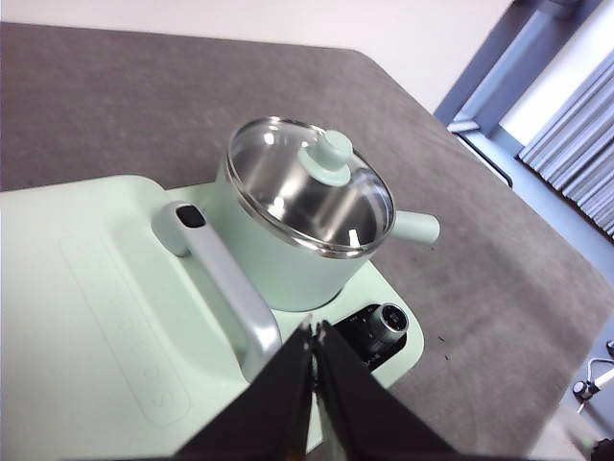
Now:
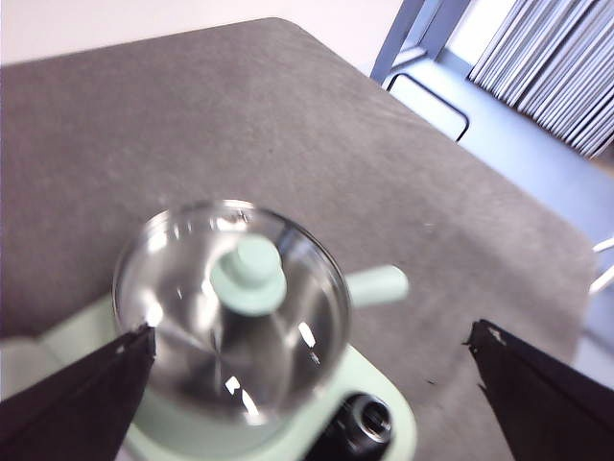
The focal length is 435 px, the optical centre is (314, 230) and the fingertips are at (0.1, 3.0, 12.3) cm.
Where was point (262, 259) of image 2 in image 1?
[341, 146]
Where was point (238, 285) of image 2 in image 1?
[318, 162]
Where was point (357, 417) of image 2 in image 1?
[379, 313]
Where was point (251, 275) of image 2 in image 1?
[331, 152]
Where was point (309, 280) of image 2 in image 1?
[364, 193]
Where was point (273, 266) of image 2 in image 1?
[347, 153]
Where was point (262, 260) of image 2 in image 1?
[341, 146]
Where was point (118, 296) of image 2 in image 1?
[233, 152]
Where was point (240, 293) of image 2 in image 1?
[318, 166]
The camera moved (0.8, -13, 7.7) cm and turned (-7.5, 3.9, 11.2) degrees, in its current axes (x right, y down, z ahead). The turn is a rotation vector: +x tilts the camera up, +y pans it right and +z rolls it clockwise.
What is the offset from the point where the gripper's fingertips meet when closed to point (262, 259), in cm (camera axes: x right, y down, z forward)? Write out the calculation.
In image 1: (341, 146)
Lens distortion: small
With the camera's turn undone = (341, 146) rotated by (7.5, -3.9, -11.2) degrees = (289, 85)
Parallax in y = 85 - 259 = -174 px
Pixels from centre = 85 - 230 = -145 px
Depth = (focal length * move down - pixels from centre * move ahead) / parallax = (435 * (-13) - (-145) * 7.7) / (-174) = (-5655 - (-1116.5)) / (-174) = -4538.5 / (-174) = 26.1 cm
Right of the camera = (x - centre x) * depth / focal length = (262 - 314) * 26.1 / 435 = -3.1 cm
Down from the camera = (y - centre y) * depth / focal length = (259 - 230) * 26.1 / 435 = 1.7 cm
Offset = (right, down, depth) - fingertips = (-3.1, 1.7, 26.1) - (0.1, 3.0, 12.3) = (-3.2, -1.3, 13.8) cm
Between the fingers? no
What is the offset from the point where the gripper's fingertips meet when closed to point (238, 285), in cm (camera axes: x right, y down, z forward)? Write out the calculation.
In image 1: (318, 162)
Lens distortion: small
With the camera's turn undone = (318, 162) rotated by (7.5, -3.9, -11.2) degrees = (269, 106)
Parallax in y = 106 - 285 = -179 px
Pixels from centre = 106 - 230 = -124 px
Depth = (focal length * move down - pixels from centre * move ahead) / parallax = (435 * (-13) - (-124) * 7.7) / (-179) = (-5655 - (-954.8)) / (-179) = -4700.2 / (-179) = 26.3 cm
Right of the camera = (x - centre x) * depth / focal length = (238 - 314) * 26.3 / 435 = -4.6 cm
Down from the camera = (y - centre y) * depth / focal length = (285 - 230) * 26.3 / 435 = 3.3 cm
Offset = (right, down, depth) - fingertips = (-4.6, 3.3, 26.3) - (0.1, 3.0, 12.3) = (-4.7, 0.3, 14.0) cm
Between the fingers? no
